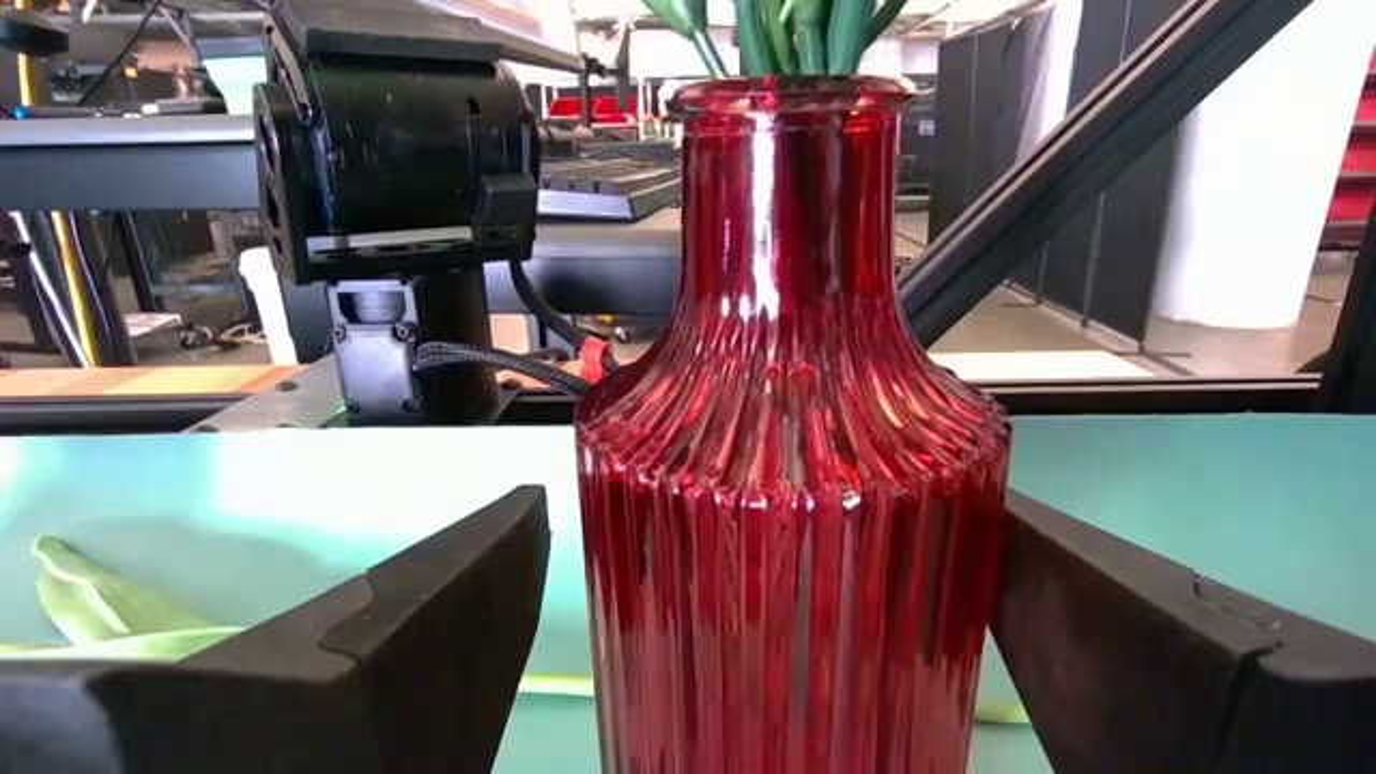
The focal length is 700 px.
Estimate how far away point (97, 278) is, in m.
0.733
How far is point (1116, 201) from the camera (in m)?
3.357
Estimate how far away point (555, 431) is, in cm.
20.7
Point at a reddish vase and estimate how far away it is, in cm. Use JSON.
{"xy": [796, 454], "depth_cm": 7.8}
